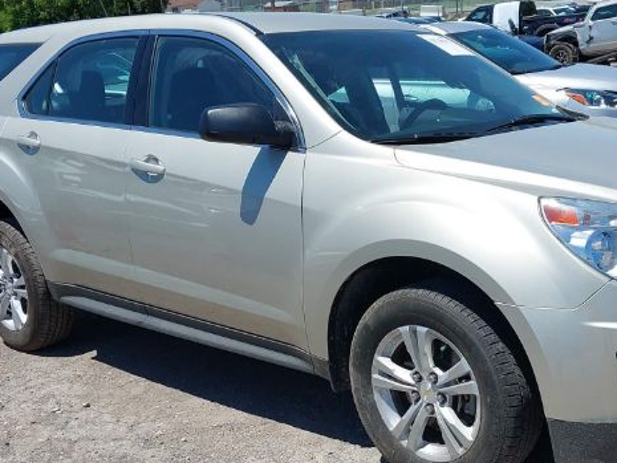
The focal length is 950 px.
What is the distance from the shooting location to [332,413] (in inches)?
183

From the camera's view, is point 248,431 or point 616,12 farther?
point 616,12

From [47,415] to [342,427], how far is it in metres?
1.56

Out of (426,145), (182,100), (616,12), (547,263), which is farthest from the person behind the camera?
(616,12)

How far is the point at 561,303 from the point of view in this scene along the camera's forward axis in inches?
124

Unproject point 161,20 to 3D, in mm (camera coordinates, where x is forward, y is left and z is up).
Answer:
(4881, 722, 1044)

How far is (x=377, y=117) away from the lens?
416cm

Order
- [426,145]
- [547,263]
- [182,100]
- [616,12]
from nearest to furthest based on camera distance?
[547,263], [426,145], [182,100], [616,12]

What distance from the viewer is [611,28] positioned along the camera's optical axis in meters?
25.5

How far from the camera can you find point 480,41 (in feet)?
36.8

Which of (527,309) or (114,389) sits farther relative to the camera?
(114,389)

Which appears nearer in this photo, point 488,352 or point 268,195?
point 488,352

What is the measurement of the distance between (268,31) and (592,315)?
2.14 metres

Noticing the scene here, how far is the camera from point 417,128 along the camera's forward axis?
13.6 ft

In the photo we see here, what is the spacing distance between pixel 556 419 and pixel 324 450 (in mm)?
1310

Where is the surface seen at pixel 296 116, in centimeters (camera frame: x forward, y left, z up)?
(410, 5, 49)

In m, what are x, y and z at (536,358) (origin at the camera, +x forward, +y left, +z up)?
(3.22, -0.79, -0.44)

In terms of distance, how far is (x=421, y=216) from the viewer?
3521mm

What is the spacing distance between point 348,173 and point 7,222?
8.97ft

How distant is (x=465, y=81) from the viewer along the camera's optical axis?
470cm

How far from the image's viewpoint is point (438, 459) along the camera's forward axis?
3.63m

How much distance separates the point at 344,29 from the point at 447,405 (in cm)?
209

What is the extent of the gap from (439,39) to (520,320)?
7.56ft
